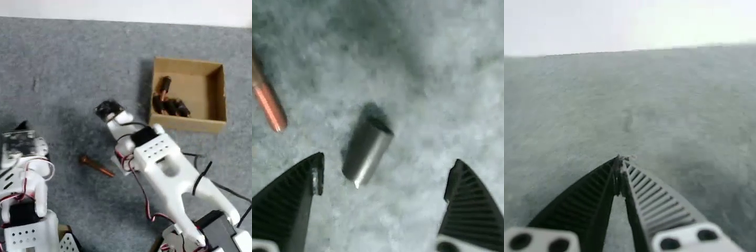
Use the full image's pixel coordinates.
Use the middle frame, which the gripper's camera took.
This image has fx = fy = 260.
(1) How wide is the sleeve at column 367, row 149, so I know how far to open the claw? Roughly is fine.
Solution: 2 centimetres
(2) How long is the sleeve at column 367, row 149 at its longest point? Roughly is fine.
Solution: 4 centimetres
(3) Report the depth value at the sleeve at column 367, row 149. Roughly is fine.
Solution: 14 centimetres
